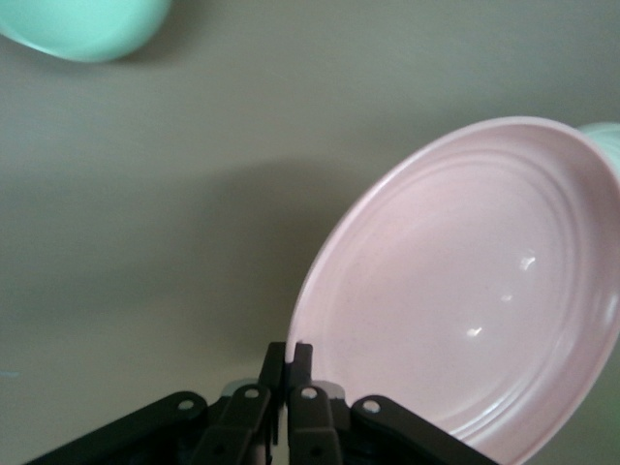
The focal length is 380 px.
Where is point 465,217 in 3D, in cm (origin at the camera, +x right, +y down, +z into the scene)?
(7.0, -0.9, 17.1)

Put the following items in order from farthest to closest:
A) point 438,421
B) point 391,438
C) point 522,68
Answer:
point 522,68 → point 438,421 → point 391,438

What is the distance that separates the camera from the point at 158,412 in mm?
106

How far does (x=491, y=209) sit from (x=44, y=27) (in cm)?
33.4

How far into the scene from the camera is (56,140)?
1.078 feet

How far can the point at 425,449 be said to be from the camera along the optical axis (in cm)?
9.1

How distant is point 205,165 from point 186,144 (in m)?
0.025

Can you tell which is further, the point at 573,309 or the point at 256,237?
the point at 256,237

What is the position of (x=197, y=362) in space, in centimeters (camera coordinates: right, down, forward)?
(-12.7, 13.8, 41.0)

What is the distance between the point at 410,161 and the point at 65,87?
319 millimetres

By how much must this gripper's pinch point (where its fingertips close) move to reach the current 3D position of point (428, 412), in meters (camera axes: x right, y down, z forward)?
(0.073, 0.032, 0.037)

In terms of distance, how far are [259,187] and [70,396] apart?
0.309 metres

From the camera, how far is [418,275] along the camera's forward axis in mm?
175

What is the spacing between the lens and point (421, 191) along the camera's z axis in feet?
0.521

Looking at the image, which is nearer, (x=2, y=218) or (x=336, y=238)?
(x=336, y=238)

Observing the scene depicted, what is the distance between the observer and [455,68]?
13.90 inches

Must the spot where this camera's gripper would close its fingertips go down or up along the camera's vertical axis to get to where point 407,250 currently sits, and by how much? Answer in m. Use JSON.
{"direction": "up", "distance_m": 0.056}

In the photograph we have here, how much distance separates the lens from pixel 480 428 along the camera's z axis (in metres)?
0.210

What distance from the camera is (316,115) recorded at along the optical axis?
13.78 inches

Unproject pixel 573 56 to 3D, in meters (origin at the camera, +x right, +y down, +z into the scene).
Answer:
(0.255, -0.176, 0.364)

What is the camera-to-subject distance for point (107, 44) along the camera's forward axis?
11.53 inches

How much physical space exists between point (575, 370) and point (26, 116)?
449 millimetres

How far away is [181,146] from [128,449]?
29.4 cm

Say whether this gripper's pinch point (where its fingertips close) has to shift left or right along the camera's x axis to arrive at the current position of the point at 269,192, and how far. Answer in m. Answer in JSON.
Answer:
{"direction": "left", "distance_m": 0.032}

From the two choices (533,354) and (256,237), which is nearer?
(533,354)

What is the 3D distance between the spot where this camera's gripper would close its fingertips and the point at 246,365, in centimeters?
27.5

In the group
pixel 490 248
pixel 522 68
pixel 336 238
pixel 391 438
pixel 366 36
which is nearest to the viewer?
pixel 391 438
